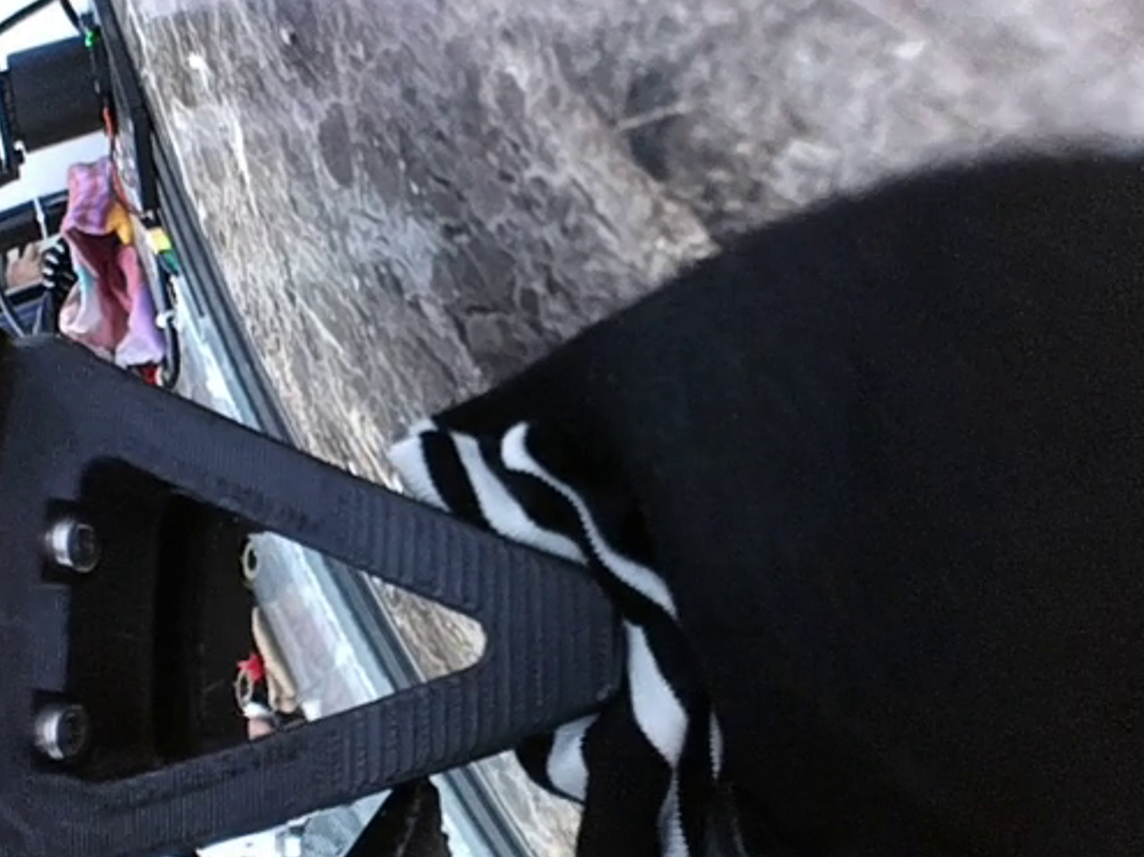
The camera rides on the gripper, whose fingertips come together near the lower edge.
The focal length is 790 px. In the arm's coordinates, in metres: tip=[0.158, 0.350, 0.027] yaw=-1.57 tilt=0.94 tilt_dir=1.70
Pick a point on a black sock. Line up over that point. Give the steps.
Black sock: pixel (983, 555)
Spot straight below the gripper: (684, 766)
Offset right in the image ≈ 0.028 m
Offset up in the image ≈ 0.058 m
Image right, in the arm's axes = (cos(yaw), sin(yaw)) = (cos(-1.57), sin(-1.57)) = (0.001, -1.000)
Image up, in the arm's axes = (-sin(yaw), cos(yaw)) = (1.000, 0.001)
Move = offset right · image right + offset up · image up = 0.028 · (0.001, -1.000) + 0.058 · (1.000, 0.001) = (0.058, -0.028) m
Goal = tip + move = (0.158, 0.350) + (0.058, -0.028) = (0.216, 0.322) m
Length of the move = √(0.058² + (-0.028)²) = 0.064 m
Lined up already (within 0.02 m)? 0.064 ≥ 0.02, so no
